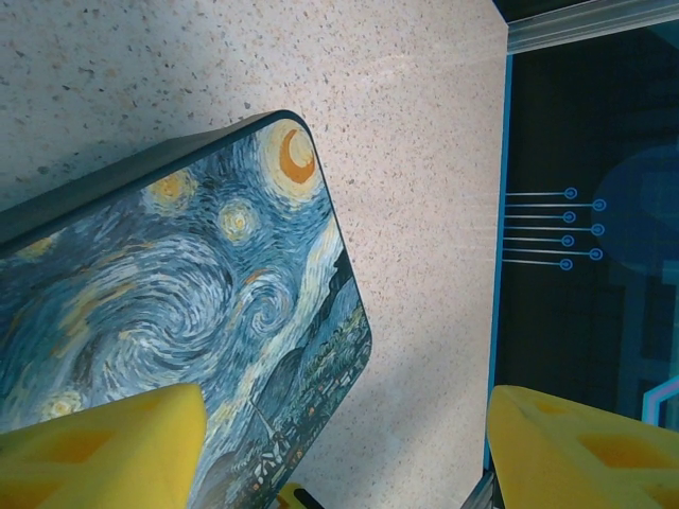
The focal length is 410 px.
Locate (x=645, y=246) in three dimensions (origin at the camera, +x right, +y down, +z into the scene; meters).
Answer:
(0.436, -0.011, 0.582)

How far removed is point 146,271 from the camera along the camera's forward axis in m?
0.113

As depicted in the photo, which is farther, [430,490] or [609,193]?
[609,193]

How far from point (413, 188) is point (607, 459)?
0.349 m

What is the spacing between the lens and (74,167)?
0.164 m

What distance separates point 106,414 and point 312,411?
11.2cm

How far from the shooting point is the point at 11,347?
0.089m

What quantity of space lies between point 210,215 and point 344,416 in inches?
9.80

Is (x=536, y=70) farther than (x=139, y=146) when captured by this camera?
Yes

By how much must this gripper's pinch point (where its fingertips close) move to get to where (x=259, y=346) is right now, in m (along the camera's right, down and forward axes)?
(-0.030, -0.001, 0.055)

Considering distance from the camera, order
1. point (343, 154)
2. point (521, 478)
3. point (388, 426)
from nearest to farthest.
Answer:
point (521, 478)
point (343, 154)
point (388, 426)

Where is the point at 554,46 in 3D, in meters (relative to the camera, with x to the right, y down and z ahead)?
(0.339, -0.328, 0.645)

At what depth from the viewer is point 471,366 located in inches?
22.69

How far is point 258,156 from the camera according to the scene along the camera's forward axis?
0.463 feet

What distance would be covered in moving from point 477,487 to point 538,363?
218mm

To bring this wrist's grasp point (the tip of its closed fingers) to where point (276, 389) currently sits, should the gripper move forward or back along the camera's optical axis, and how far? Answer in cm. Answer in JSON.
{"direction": "forward", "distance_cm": 6.4}

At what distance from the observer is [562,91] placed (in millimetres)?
641

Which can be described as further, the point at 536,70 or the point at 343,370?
the point at 536,70

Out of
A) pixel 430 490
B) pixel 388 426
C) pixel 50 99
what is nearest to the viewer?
pixel 50 99

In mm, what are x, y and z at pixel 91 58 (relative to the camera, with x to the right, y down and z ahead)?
(-101, -80, 167)

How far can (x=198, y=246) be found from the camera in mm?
125

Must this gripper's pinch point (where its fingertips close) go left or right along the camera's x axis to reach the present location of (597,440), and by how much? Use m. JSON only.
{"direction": "right", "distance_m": 0.042}

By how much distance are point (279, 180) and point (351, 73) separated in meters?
0.197

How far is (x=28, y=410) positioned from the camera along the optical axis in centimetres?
9.2

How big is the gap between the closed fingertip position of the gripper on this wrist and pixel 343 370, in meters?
0.100

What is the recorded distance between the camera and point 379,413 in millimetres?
374

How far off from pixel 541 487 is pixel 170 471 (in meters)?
0.067
